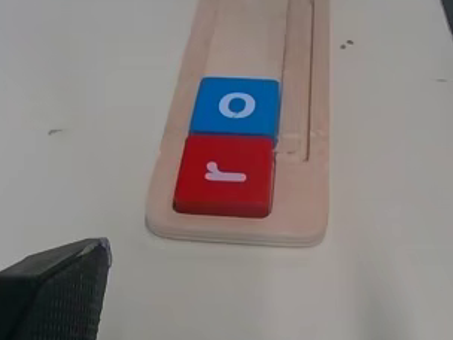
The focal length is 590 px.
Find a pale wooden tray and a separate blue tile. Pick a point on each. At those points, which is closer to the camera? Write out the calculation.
Pale wooden tray: pixel (260, 23), depth ≈ 26.6 cm
Separate blue tile: pixel (234, 105), depth ≈ 21.8 cm
Depths: 21.8 < 26.6
Closer to the camera: separate blue tile
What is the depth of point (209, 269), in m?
0.186
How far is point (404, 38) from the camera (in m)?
0.263
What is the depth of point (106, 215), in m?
0.200
